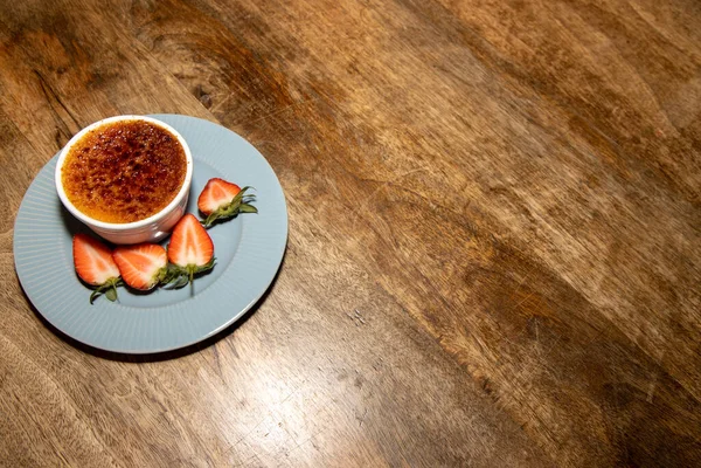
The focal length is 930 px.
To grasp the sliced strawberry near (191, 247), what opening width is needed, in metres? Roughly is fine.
0.03 m
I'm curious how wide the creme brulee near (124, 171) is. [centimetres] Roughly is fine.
9 cm
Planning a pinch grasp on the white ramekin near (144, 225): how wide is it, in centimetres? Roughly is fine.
9 cm
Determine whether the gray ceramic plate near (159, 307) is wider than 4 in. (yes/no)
yes
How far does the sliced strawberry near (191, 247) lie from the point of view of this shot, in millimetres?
660 mm
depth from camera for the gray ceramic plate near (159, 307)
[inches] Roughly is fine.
25 in
